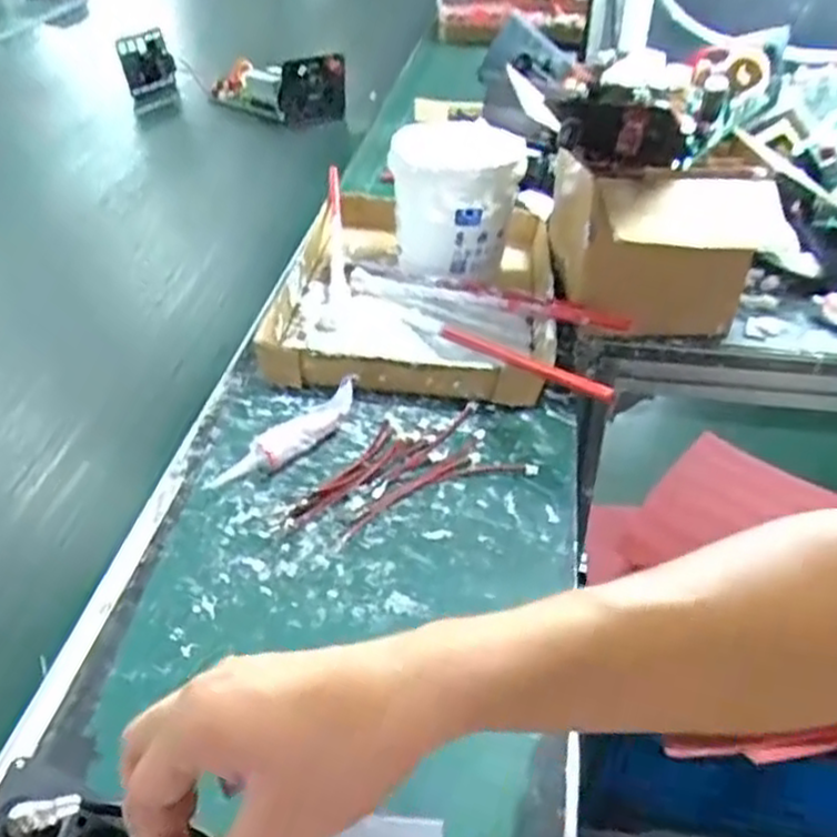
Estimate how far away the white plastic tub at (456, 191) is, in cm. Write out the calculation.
Edge pixels: (456, 120), (456, 279)
Physical size ≈ 15.2 cm
Size in pixels = 279 - 120 = 159 px
Focal length ≈ 820 px
Depth = focal length × physical size / size in pixels = 820 × 15.2 / 159 = 78.4 cm
